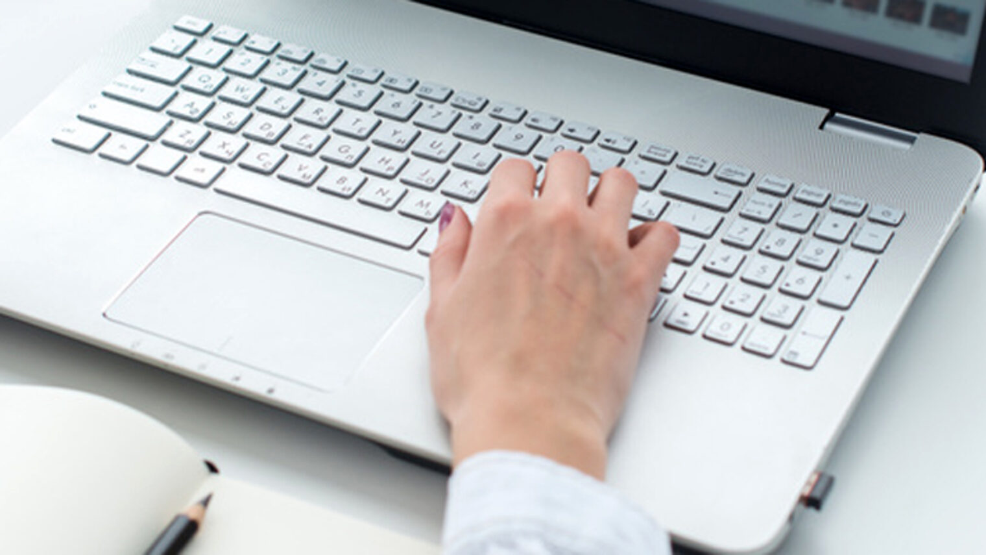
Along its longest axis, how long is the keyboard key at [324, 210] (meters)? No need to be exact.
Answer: 0.09 m or so.
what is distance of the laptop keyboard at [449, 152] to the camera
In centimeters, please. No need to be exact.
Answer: 85 cm or so.
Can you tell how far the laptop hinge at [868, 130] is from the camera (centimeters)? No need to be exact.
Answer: I'd estimate 86 cm.
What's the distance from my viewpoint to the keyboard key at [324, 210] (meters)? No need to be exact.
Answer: That's 0.82 m.
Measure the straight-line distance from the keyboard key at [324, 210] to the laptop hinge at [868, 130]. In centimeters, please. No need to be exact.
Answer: Roughly 25 cm.
